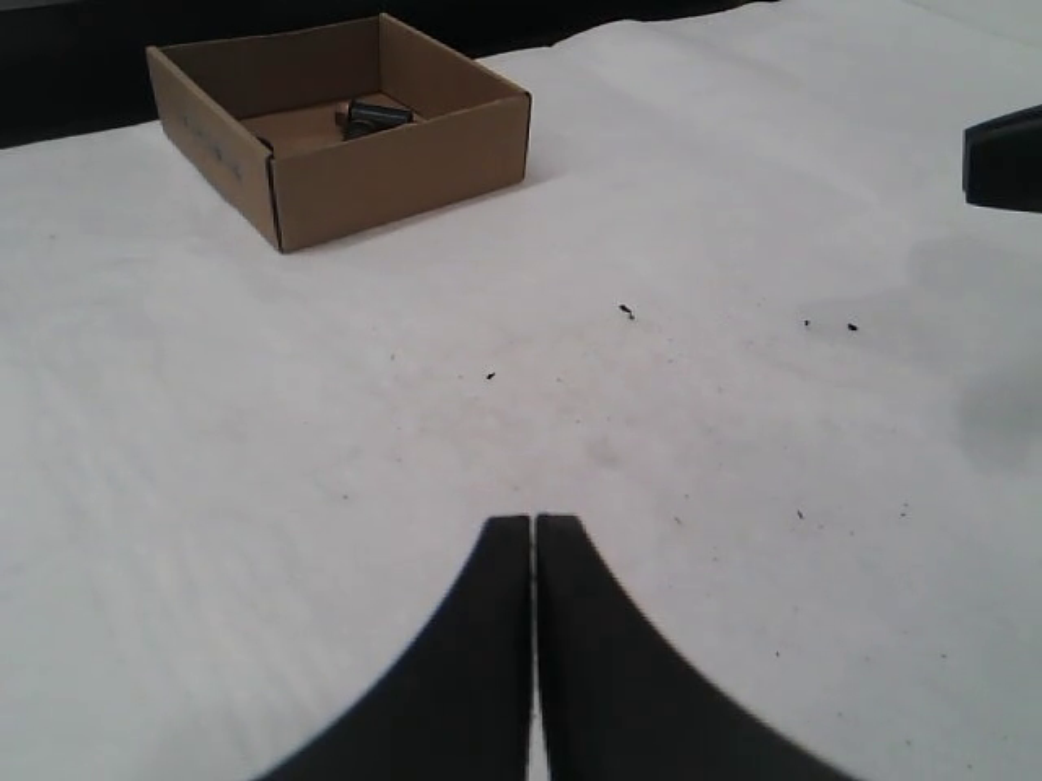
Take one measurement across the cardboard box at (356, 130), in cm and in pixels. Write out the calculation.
Actual size ≈ 18.5 cm
Edges: (185, 154), (529, 106)
Size in pixels = √((529 − 185)² + (154 − 106)²) = 347 px
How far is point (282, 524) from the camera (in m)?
0.26
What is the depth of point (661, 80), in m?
0.59
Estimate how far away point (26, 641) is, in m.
0.22
